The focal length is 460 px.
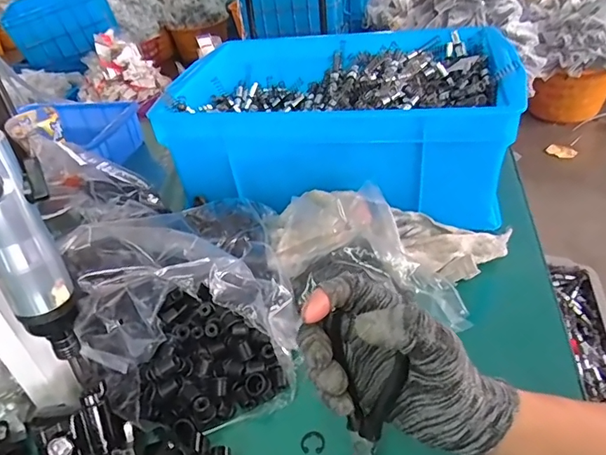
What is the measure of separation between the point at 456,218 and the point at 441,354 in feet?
1.063

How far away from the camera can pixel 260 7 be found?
8.397ft

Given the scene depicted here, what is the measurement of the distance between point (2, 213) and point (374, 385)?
0.264m

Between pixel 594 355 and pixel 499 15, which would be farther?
pixel 499 15

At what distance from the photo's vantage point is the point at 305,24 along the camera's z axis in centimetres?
262.0

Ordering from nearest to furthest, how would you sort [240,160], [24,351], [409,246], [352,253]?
[24,351] → [352,253] → [409,246] → [240,160]

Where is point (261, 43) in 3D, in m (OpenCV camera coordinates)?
(-0.068, -0.300, 0.752)

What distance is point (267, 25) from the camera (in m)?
2.629

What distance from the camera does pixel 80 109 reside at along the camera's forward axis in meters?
0.862

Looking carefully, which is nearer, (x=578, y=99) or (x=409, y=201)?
(x=409, y=201)

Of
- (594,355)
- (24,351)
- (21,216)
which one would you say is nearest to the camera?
(21,216)

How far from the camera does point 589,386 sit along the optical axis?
72.9cm

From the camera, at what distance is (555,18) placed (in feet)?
6.866

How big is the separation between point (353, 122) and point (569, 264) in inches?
24.52

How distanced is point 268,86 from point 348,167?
278 mm

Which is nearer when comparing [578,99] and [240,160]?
[240,160]

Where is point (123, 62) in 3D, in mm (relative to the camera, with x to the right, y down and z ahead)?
(-883, -810, 2267)

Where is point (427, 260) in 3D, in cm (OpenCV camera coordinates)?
(13.5, 3.6, 50.0)

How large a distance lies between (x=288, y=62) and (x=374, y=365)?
0.585 metres

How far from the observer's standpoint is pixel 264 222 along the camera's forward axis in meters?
0.561

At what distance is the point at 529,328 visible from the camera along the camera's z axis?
506 mm

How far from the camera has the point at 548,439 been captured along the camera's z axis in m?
0.282

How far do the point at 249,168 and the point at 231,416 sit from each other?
0.302 metres
